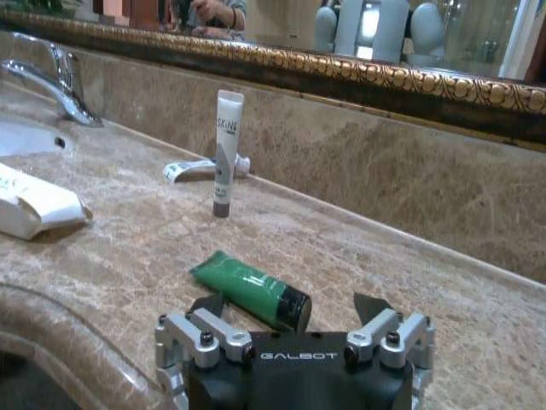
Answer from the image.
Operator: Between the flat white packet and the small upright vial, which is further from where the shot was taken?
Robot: The small upright vial
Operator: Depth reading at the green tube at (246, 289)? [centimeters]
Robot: 20.8 centimetres
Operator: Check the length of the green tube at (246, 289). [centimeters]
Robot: 9.8 centimetres
